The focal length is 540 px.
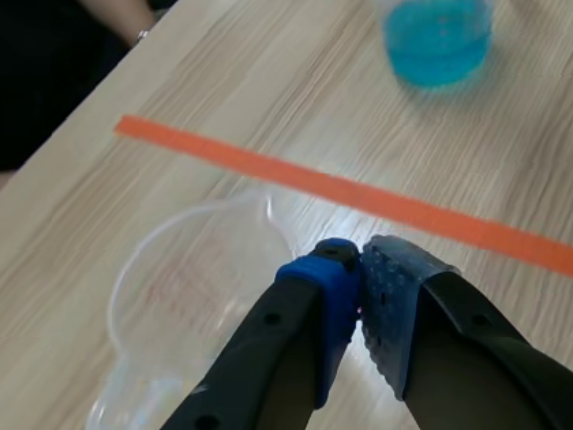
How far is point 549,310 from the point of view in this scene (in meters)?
0.274

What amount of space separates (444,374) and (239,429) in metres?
0.040

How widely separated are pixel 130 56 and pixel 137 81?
0.045m

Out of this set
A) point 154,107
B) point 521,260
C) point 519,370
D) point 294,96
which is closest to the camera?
point 519,370

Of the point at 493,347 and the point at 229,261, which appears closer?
the point at 493,347

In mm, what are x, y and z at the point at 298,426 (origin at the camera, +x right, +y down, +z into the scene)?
(2, 35, 88)

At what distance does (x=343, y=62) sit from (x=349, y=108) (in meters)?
0.055

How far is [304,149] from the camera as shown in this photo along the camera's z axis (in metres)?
0.398

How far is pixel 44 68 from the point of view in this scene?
0.656 metres

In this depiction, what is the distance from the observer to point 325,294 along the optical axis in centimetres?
9.7

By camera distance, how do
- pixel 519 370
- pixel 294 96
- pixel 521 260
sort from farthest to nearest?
pixel 294 96 → pixel 521 260 → pixel 519 370

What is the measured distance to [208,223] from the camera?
10.74 inches

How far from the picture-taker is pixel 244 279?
0.990ft

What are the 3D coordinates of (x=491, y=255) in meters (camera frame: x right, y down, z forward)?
(0.119, 0.024, 0.303)

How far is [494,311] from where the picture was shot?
8.4 centimetres

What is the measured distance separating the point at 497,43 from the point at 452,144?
104mm

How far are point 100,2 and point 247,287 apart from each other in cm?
62.2

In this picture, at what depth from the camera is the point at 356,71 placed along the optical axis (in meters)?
0.430

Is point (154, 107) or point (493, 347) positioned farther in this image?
point (154, 107)

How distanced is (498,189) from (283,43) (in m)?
0.245

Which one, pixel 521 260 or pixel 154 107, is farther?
pixel 154 107

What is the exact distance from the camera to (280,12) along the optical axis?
0.509m

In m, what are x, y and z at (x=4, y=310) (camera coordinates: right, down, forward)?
(-0.205, 0.070, 0.398)
